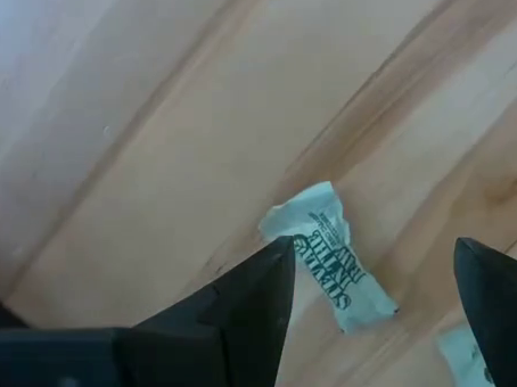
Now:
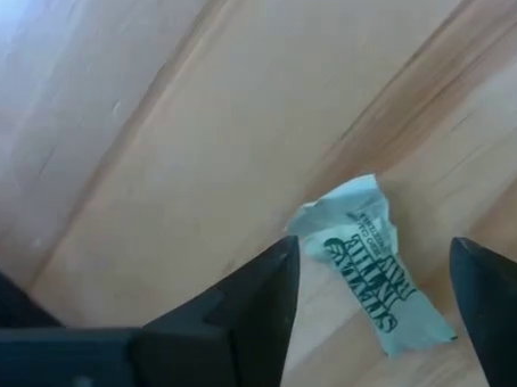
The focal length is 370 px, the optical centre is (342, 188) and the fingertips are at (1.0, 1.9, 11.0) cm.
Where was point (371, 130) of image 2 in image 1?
[328, 145]
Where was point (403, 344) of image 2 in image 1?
[356, 318]
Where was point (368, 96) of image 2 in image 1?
[325, 119]
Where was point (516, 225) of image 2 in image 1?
[440, 219]
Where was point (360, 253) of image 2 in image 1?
[320, 245]
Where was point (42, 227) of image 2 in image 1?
[25, 235]
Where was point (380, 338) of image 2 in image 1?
[337, 314]
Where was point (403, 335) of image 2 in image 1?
[356, 311]
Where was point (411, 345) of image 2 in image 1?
[362, 319]
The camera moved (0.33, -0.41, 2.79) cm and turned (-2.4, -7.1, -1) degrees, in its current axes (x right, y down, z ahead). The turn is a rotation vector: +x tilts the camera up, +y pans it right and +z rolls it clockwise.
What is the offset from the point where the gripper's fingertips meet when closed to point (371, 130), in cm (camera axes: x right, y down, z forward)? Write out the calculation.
In image 1: (328, 145)
Lens distortion: small
Without the rotation = (328, 145) rotated by (2.4, 7.1, 1) degrees = (375, 129)
Disparity in x = 375 - 371 = 4 px, too small to triangulate
Depth ≈ 10.8 cm
Right of the camera = (x - centre x) · depth / focal length = (371 - 342) · 10.8 / 370 = 0.8 cm
Down from the camera = (y - centre y) · depth / focal length = (130 - 188) · 10.8 / 370 = -1.7 cm
From the fingertips = (right, down, depth) - fingertips = (0.8, -1.7, 10.8) - (1.0, 1.9, 11.0) = (-0.2, -3.6, -0.2) cm
Between the fingers? no
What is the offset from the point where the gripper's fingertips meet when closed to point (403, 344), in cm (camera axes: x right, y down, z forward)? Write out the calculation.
In image 1: (356, 318)
Lens distortion: small
Without the rotation = (356, 318) rotated by (2.4, 7.1, 1) degrees = (400, 303)
Disparity in y = 303 - 344 = -41 px
Pixels from centre = 303 - 188 = 115 px
Depth = (focal length · move down - pixels from centre · move ahead) / disparity = (370 · (-0.41) - 115 · 2.79) / (-41) = (-151.7 - 320.85) / (-41) = -472.55 / (-41) = 11.5 cm
Right of the camera = (x - centre x) · depth / focal length = (403 - 342) · 11.5 / 370 = 1.9 cm
Down from the camera = (y - centre y) · depth / focal length = (344 - 188) · 11.5 / 370 = 4.8 cm
From the fingertips = (right, down, depth) - fingertips = (1.9, 4.8, 11.5) - (1.0, 1.9, 11.0) = (0.9, 2.9, 0.5) cm
Between the fingers? no
